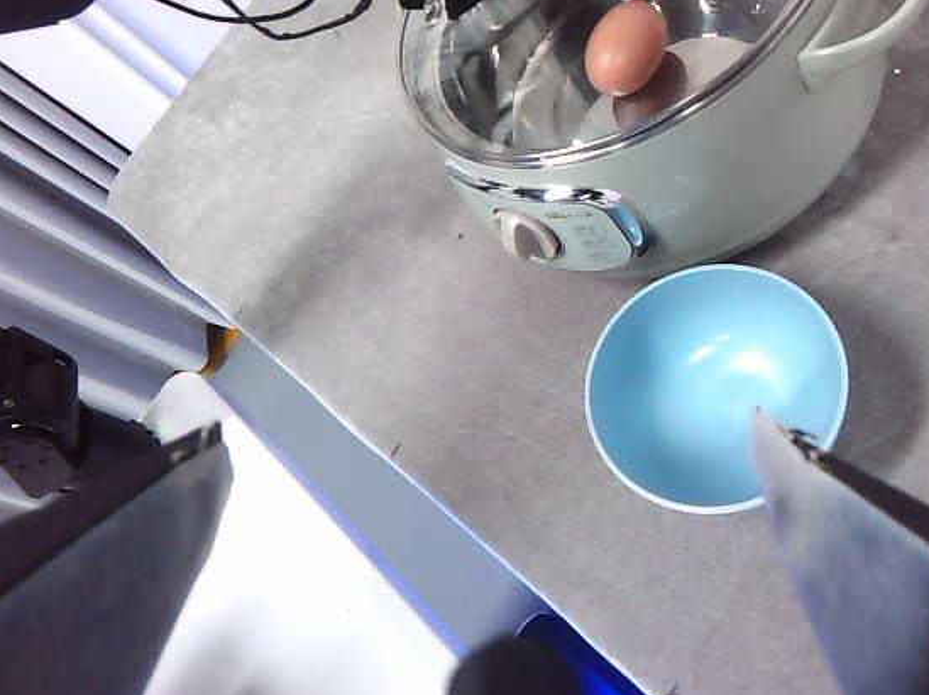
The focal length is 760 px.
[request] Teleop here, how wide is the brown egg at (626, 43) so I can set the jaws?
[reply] That'd be about 4.1 centimetres.
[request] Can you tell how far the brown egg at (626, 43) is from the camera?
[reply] I'd say 42.7 centimetres.
